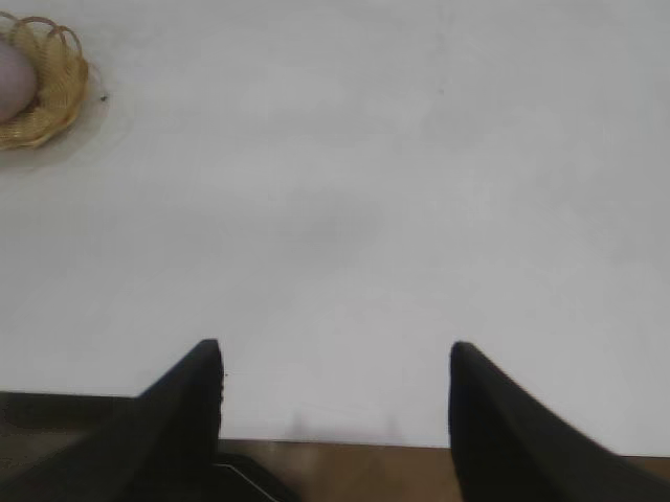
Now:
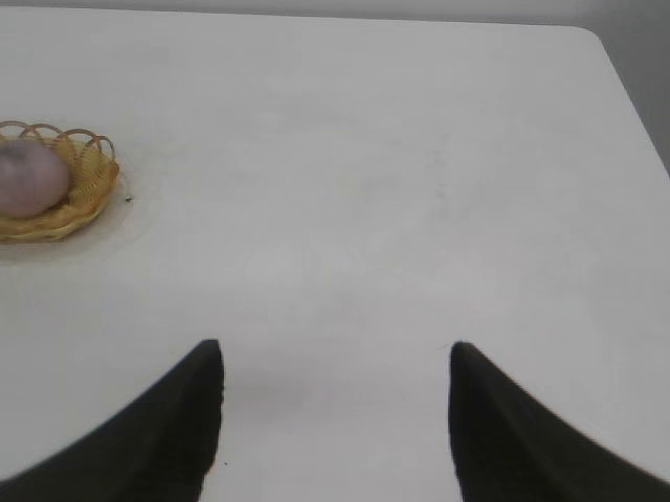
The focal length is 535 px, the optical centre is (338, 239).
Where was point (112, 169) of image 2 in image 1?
[81, 68]
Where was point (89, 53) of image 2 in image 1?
out of view
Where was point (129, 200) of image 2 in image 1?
[104, 98]
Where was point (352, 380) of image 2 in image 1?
[338, 300]
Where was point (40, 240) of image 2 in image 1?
[17, 148]
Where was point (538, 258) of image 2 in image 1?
[532, 170]
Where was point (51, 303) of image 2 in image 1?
[40, 219]
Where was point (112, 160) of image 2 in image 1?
[79, 56]
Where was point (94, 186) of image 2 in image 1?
[64, 86]
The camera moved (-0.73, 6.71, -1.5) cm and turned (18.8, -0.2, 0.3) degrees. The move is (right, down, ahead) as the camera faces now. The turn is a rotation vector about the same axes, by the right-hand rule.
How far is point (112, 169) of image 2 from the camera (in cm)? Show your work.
In image 1: (81, 68)
Lens distortion: small
Corrected for the turn = (81, 68) rotated by (-18.8, 0.2, -0.3) degrees = (95, 250)
Disparity in y = 250 - 169 = 81 px
Pixels from centre = 250 - 239 = 11 px
Depth = (focal length × move down - pixels from centre × move ahead) / disparity = (535 × 6.71 - 11 × (-1.5)) / 81 = (3589.85 - (-16.5)) / 81 = 3606.35 / 81 = 44.5 cm
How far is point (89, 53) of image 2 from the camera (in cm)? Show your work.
In image 1: out of view, so can't triangulate
Estimated depth ≈ 61.5 cm
